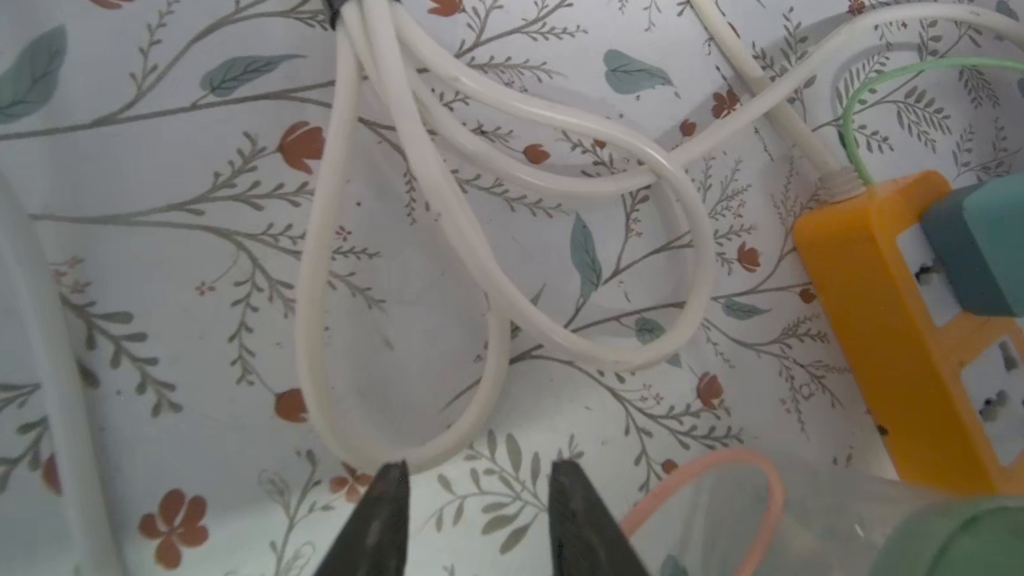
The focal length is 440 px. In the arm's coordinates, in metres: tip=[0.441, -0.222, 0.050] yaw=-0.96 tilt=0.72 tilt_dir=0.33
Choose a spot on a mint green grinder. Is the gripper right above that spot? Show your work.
Mint green grinder: pixel (1009, 569)
Going straight down, the gripper lands at: (462, 447)
Offset right in the picture ~ 0.128 m
Offset up in the picture ~ -0.024 m
Picture right, in the arm's axes = (cos(yaw), sin(yaw)) = (cos(-0.96), sin(-0.96)) = (0.574, -0.819)
Picture up, in the arm's axes = (-sin(yaw), cos(yaw)) = (0.819, 0.574)
Move = offset right * picture right + offset up * picture up = 0.128 * (0.574, -0.819) + (-0.024) * (0.819, 0.574) = (0.054, -0.119) m
New position = tip + move = (0.441, -0.222) + (0.054, -0.119) = (0.495, -0.341) m
Length of the move = sqrt(0.054**2 + (-0.119)**2) = 0.131 m
Lined up (within 0.02 m)? 0.131 >= 0.02, so no
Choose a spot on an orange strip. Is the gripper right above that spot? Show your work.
Orange strip: pixel (913, 337)
Going straight down, the gripper lands at: (462, 447)
Offset right in the picture ~ 0.155 m
Offset up in the picture ~ 0.028 m
Picture right, in the arm's axes = (cos(yaw), sin(yaw)) = (cos(-0.96), sin(-0.96)) = (0.574, -0.819)
Picture up, in the arm's axes = (-sin(yaw), cos(yaw)) = (0.819, 0.574)
Move = offset right * picture right + offset up * picture up = 0.155 * (0.574, -0.819) + 0.028 * (0.819, 0.574) = (0.112, -0.111) m
New position = tip + move = (0.441, -0.222) + (0.112, -0.111) = (0.553, -0.333) m
Length of the move = sqrt(0.112**2 + (-0.111)**2) = 0.158 m
Lined up (within 0.02 m)? 0.158 >= 0.02, so no
